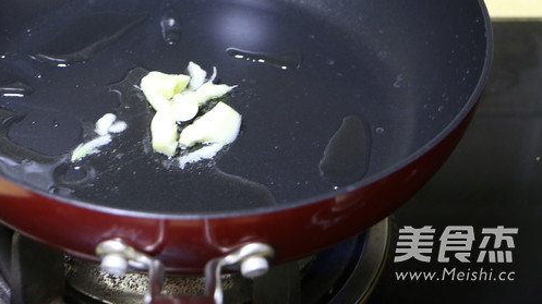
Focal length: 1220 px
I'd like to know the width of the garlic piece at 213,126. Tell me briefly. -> From the image, the width of the garlic piece at 213,126 is estimated at 1.8 cm.
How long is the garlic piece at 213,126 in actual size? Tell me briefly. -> The overall length of the garlic piece at 213,126 works out to 3.3 cm.
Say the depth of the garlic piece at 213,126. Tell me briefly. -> From the viewpoint of this photo, the garlic piece at 213,126 is 60.0 cm away.
